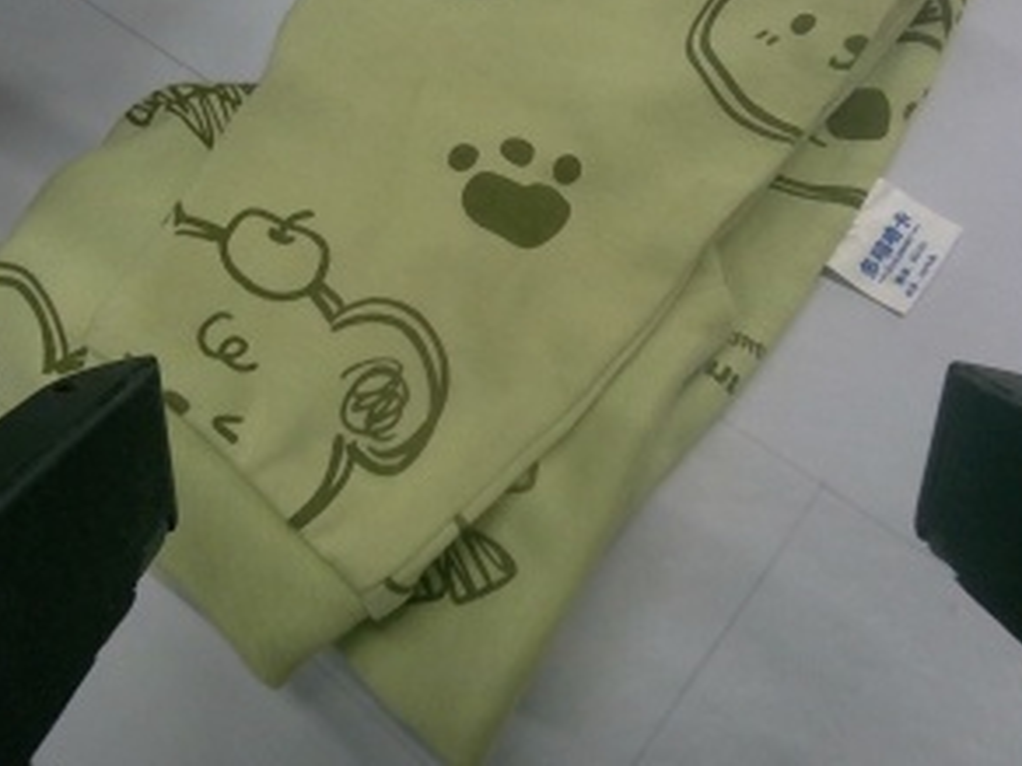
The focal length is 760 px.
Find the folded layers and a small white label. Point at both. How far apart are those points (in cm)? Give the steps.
Folded layers: pixel (467, 225), depth ≈ 15.6 cm
Small white label: pixel (894, 246), depth ≈ 16.8 cm
Gap in the image plane ≈ 9.5 cm
Depth gap = 16.8 - 15.6 = 1.2 cm
Distance = √(gap in the image plane² + depth gap²) = √(9.5² + 1.2²) = 9.6 cm
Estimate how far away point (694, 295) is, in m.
0.155
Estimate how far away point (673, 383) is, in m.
0.149
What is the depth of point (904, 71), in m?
0.178
